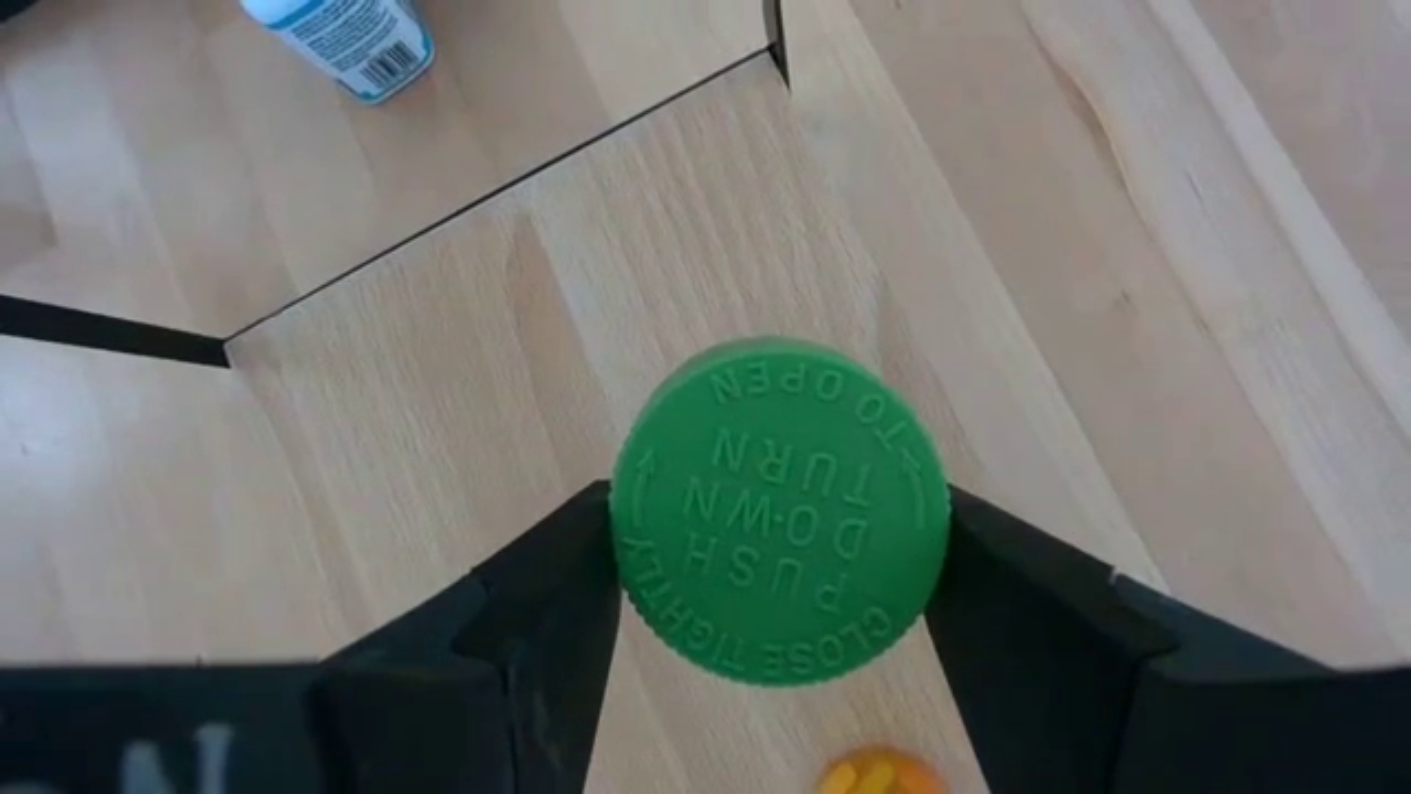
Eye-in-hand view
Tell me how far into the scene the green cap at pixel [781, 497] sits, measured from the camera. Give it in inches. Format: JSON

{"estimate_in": 3.6}

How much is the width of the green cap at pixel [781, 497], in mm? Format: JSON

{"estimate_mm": 44}

